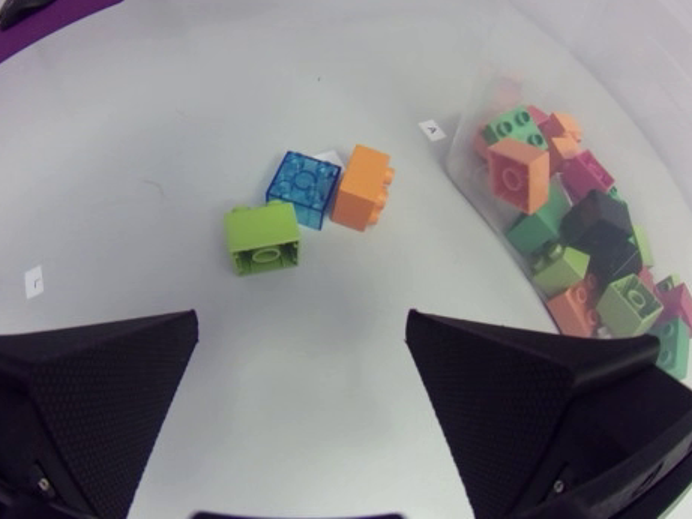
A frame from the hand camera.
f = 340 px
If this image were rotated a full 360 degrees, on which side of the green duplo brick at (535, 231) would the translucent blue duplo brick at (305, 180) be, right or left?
Left.

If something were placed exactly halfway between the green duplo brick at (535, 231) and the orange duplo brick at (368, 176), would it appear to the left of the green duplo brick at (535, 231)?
Yes.

